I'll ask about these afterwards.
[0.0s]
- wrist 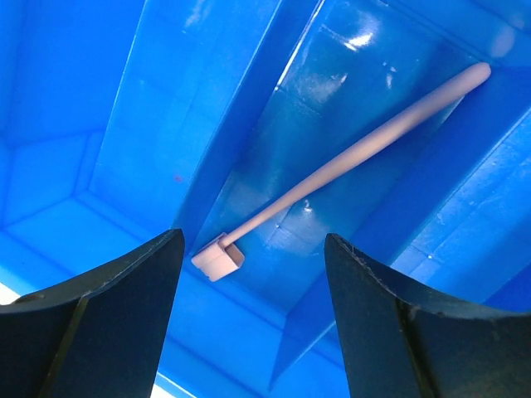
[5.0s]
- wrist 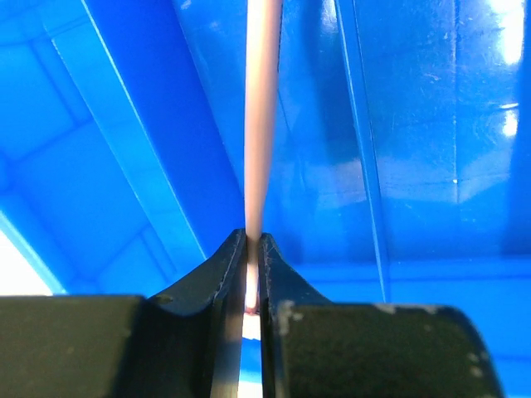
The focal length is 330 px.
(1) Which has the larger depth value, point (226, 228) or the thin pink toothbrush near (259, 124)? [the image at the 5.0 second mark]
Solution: point (226, 228)
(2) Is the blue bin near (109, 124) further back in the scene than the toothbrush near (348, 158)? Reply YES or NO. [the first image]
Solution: YES
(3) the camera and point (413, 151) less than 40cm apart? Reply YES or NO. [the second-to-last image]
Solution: YES
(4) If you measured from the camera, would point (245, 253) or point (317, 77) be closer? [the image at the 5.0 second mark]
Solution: point (245, 253)
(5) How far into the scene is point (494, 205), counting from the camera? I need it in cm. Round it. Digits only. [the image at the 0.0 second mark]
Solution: 16
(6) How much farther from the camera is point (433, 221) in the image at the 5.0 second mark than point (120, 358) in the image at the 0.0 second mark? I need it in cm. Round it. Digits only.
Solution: 9
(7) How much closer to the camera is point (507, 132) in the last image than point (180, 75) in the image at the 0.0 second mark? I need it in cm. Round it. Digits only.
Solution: 3
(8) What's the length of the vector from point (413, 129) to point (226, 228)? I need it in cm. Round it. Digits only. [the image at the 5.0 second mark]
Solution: 11
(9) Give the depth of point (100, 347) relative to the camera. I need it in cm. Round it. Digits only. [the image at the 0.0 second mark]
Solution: 8
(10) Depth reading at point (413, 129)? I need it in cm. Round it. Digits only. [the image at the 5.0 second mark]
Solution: 16
